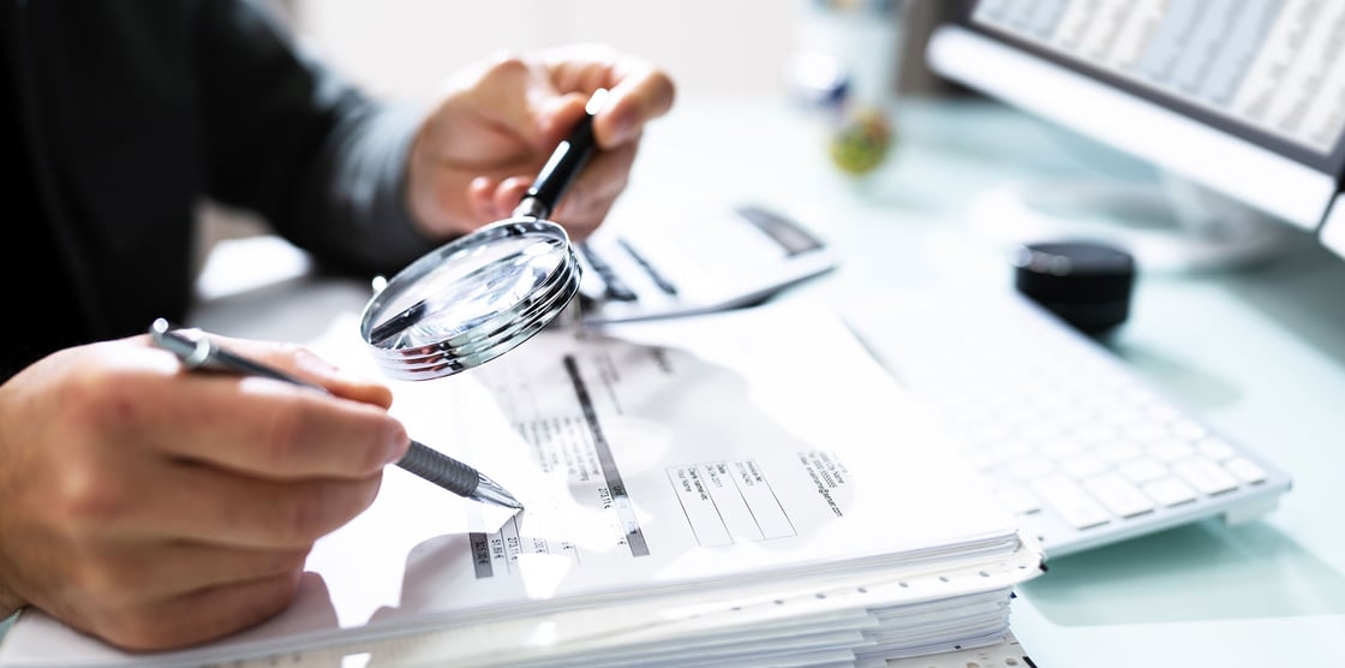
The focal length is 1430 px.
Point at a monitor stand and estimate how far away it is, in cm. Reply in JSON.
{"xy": [1134, 221], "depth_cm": 104.2}
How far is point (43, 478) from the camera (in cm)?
52.6
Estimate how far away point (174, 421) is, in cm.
51.1
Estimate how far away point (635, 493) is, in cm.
60.8
